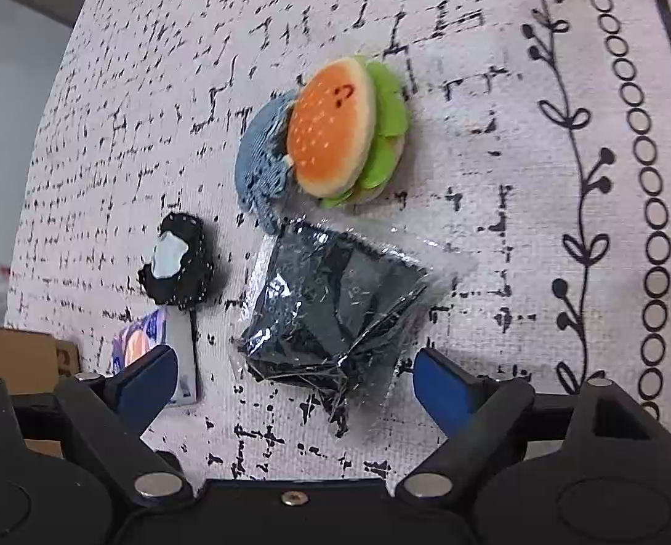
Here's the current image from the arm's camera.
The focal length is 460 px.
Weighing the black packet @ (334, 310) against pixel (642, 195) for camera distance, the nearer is pixel (642, 195).
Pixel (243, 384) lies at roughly 212 mm from the camera.
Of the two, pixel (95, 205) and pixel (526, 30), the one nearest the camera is pixel (526, 30).
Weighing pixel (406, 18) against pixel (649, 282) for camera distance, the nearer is pixel (649, 282).
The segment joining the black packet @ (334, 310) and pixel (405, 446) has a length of 59 mm.
